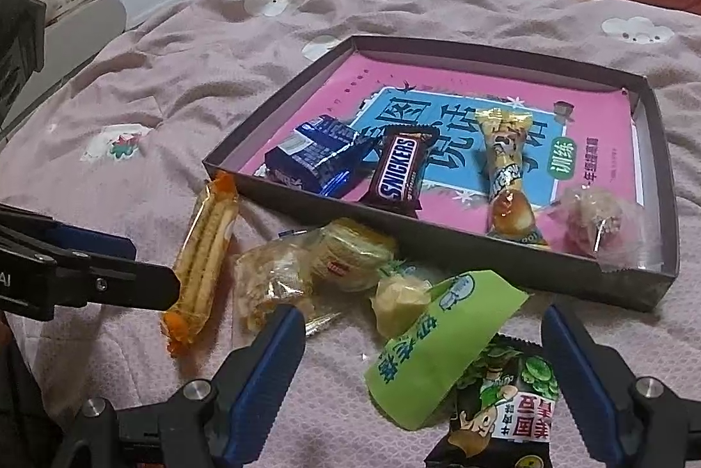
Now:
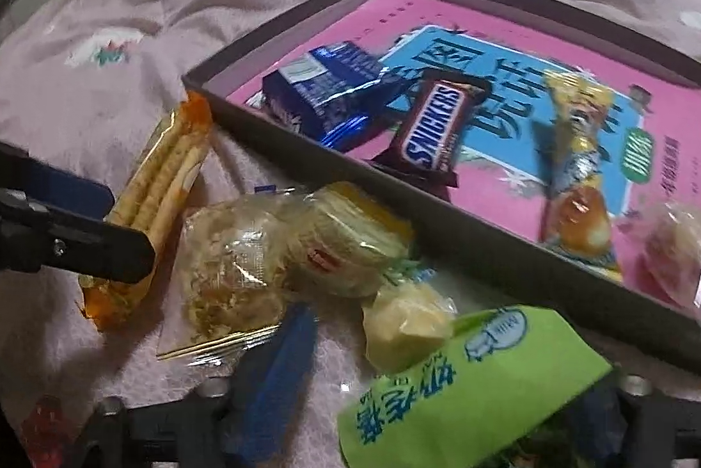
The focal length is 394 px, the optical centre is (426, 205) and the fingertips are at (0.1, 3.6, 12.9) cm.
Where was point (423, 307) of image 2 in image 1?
[409, 287]
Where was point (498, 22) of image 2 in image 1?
[440, 72]
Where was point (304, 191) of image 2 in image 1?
[316, 228]
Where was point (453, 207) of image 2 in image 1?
[419, 221]
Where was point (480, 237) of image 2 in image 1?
[439, 237]
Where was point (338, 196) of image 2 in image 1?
[340, 226]
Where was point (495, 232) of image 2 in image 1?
[447, 231]
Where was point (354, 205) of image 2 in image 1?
[352, 231]
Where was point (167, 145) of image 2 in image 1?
[208, 210]
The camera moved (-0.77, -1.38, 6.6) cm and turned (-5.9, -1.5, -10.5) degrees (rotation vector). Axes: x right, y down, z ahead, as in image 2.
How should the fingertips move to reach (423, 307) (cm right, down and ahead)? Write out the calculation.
Match in image 1: (409, 287)
Lens distortion: small
Without the rotation = (409, 287) rotated by (5.9, 1.5, 10.5) degrees = (409, 242)
Shift in y = 242 - 307 = -65 px
Pixels from centre = 242 - 205 = 37 px
Depth = (focal length × move down - pixels from centre × move ahead) / shift = (394 × (-1.38) - 37 × 6.6) / (-65) = (-543.72 - 244.2) / (-65) = -787.92 / (-65) = 12.1 cm
Right of the camera = (x - centre x) × depth / focal length = (423 - 426) × 12.1 / 394 = -0.1 cm
Down from the camera = (y - centre y) × depth / focal length = (307 - 205) × 12.1 / 394 = 3.1 cm
Offset = (right, down, depth) - fingertips = (-0.1, 3.1, 12.1) - (0.1, 3.6, 12.9) = (-0.2, -0.5, -0.8) cm
Would closing now pinch that exact spot? yes
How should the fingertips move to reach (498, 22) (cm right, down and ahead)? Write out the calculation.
Match in image 1: (440, 72)
Lens distortion: too large to triangulate
Depth by eye ≈ 29.1 cm
Right of the camera ≈ 5.9 cm
Down from the camera ≈ -14.9 cm
Offset = (right, down, depth) - fingertips = (5.9, -14.9, 29.1) - (0.1, 3.6, 12.9) = (5.8, -18.5, 16.2) cm
Would closing now pinch that exact spot? no
